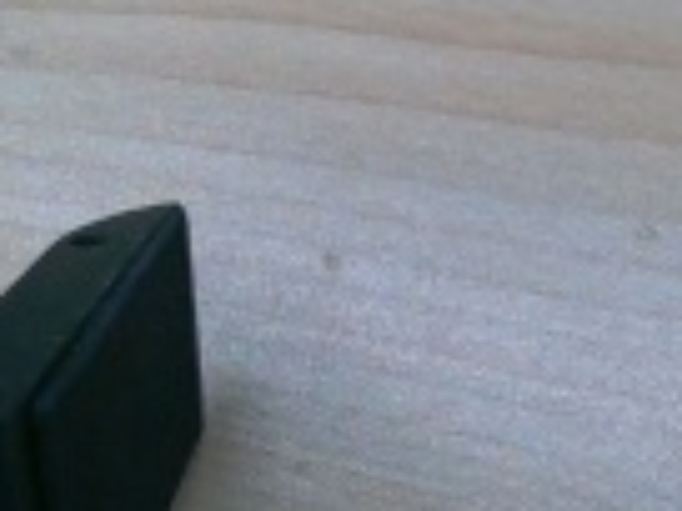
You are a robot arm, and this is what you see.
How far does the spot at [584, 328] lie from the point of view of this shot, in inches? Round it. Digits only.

4

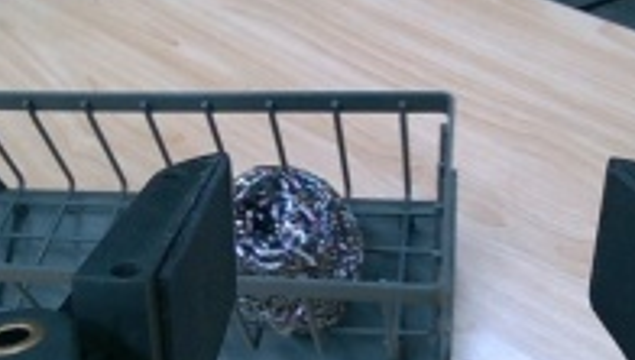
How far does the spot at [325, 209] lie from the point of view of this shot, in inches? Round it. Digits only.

10

